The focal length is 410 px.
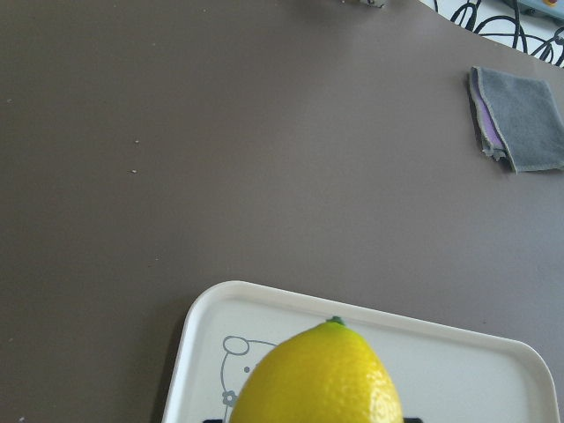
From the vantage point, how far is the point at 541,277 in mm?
400

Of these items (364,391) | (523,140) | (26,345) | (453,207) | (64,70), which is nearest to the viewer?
(364,391)

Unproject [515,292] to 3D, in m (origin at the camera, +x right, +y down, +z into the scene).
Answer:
(0.217, 0.073, 0.381)

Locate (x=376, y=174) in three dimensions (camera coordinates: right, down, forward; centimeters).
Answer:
(8.8, -3.7, 38.3)

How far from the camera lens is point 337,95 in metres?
0.41

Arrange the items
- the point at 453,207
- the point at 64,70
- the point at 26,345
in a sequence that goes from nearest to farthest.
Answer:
the point at 26,345 < the point at 64,70 < the point at 453,207

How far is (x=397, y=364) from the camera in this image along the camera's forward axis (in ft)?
1.03

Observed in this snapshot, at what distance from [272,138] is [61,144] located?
0.17 meters

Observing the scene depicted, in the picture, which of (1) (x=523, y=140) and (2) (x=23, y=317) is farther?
(1) (x=523, y=140)

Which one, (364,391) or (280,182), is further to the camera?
(280,182)

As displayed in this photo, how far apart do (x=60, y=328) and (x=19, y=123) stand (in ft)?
0.50

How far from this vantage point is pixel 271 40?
1.330ft

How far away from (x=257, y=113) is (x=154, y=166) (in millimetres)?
106

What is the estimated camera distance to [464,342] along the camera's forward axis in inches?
13.37

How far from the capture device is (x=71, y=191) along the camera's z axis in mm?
288

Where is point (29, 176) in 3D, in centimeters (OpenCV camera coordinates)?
(-17.5, -2.6, 28.3)

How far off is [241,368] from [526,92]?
0.46 meters

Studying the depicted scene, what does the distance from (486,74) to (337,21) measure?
18.4cm

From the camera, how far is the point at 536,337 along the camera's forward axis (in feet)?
1.21

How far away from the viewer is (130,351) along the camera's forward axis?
262 millimetres

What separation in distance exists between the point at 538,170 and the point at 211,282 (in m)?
0.38

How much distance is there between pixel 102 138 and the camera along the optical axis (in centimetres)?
31.1

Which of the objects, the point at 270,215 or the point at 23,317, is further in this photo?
the point at 270,215
